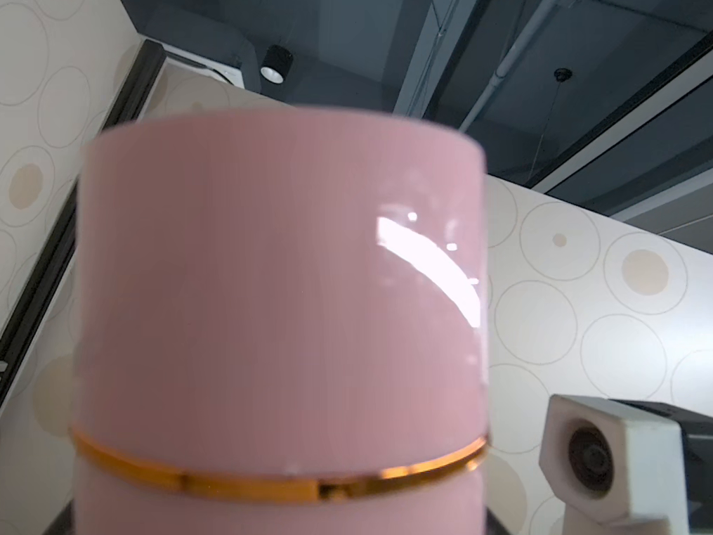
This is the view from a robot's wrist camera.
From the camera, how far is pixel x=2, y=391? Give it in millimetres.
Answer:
589
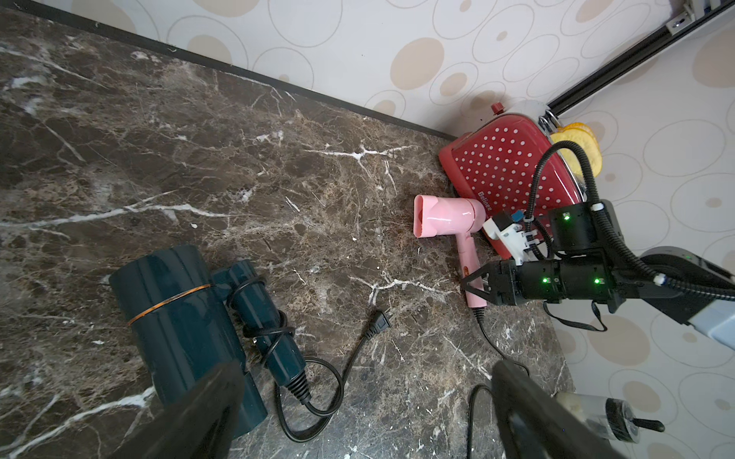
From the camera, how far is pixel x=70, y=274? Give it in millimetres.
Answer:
222
